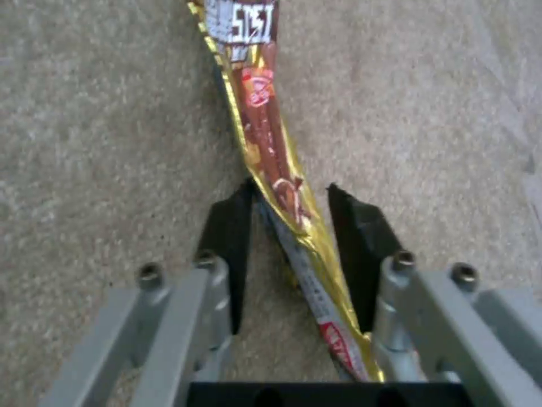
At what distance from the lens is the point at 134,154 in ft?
0.448

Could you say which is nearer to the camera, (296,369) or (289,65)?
(296,369)

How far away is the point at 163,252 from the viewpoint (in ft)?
0.437

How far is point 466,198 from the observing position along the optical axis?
0.828 ft

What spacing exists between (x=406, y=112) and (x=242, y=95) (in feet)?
0.543

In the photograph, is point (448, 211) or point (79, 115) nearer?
point (79, 115)

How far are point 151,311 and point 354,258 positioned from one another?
71 millimetres

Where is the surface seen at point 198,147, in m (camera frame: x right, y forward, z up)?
(-0.040, 0.151, 0.023)

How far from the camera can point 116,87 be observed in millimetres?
139

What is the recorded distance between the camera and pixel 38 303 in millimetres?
110

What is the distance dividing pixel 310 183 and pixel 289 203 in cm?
5.5

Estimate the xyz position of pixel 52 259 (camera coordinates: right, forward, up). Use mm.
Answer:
(-92, 114, -18)

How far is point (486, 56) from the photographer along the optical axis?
32.6cm

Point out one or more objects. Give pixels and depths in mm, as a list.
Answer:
- wrapper (262, 113): 137 mm

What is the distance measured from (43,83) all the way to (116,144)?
0.116ft

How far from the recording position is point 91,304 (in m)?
0.117

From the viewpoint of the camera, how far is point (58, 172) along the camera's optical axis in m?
0.121
